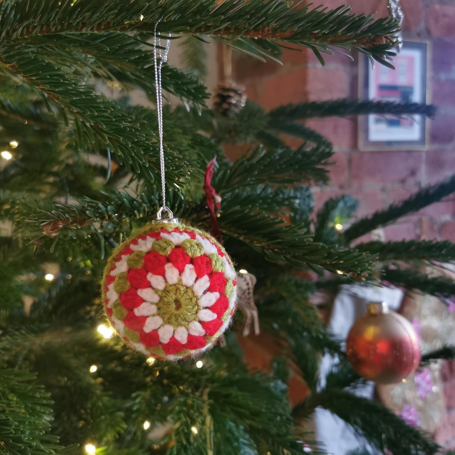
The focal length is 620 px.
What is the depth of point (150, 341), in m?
0.343
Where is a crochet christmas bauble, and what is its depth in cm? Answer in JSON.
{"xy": [169, 290], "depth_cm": 33.9}
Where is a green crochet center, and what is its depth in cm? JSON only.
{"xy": [177, 305], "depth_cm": 34.1}
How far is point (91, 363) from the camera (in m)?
0.433
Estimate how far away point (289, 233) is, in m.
0.383
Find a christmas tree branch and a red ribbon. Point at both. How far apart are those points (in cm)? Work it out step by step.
Christmas tree branch: pixel (347, 109), depth ~ 58.8 cm
Red ribbon: pixel (212, 200), depth ~ 38.8 cm
Gap across the image ~ 15.5 cm
Depth gap = 58.8 - 38.8 = 20.0 cm
Straight-line distance = sqrt(gap across the image**2 + depth gap**2) = sqrt(15.5**2 + 20.0**2) = 25.3 cm
